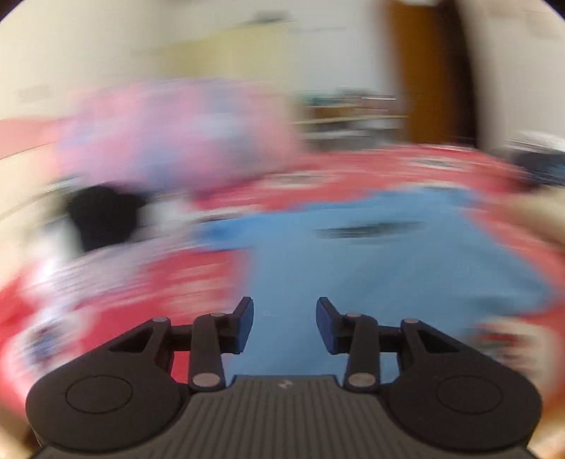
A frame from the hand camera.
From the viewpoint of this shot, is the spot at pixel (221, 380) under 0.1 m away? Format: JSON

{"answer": true}

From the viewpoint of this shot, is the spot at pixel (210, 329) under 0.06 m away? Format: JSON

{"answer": false}

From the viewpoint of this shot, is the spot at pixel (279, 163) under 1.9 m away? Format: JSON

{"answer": true}

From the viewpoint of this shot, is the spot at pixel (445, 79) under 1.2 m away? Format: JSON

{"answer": false}

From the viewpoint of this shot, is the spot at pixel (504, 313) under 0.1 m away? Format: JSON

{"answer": false}

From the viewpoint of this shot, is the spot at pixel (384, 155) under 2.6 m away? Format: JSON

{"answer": true}

